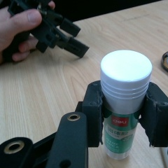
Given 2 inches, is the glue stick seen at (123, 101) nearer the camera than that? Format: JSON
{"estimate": false}

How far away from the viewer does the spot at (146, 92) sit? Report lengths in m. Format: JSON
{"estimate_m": 0.084}

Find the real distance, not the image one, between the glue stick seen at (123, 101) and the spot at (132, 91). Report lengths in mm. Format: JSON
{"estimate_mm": 8}

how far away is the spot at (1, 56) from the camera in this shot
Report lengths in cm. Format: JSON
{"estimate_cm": 28.9}

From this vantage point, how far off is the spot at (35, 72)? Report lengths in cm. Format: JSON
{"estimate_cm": 27.0}

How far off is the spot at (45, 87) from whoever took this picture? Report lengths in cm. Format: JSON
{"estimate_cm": 23.8}

